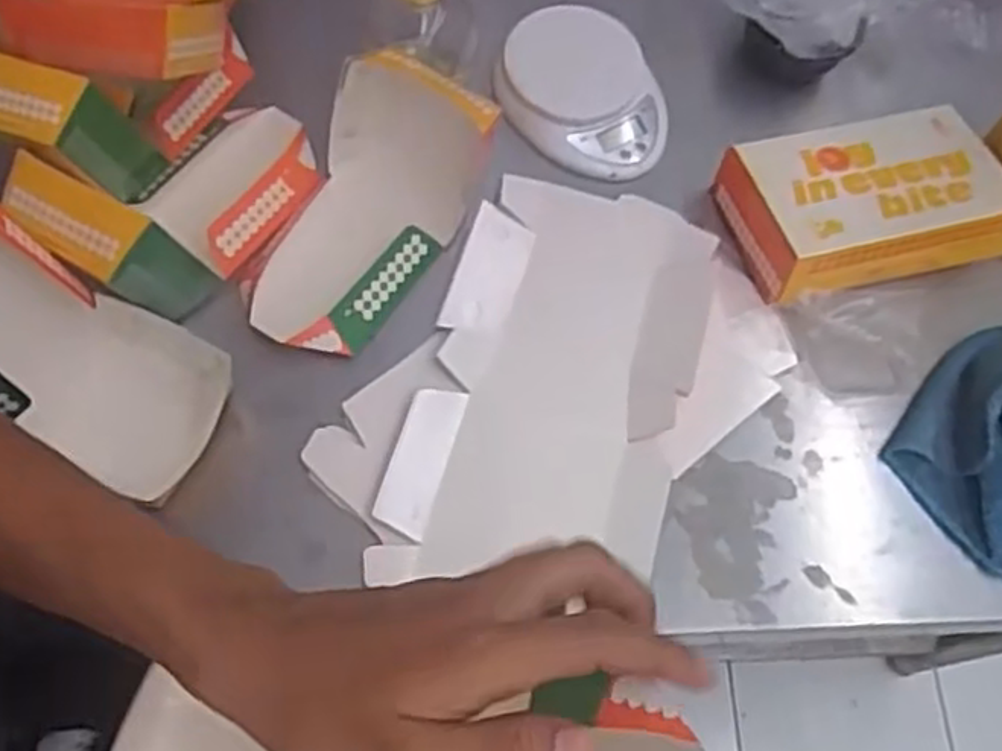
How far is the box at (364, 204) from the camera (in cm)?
67.8
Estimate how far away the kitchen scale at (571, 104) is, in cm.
76.3
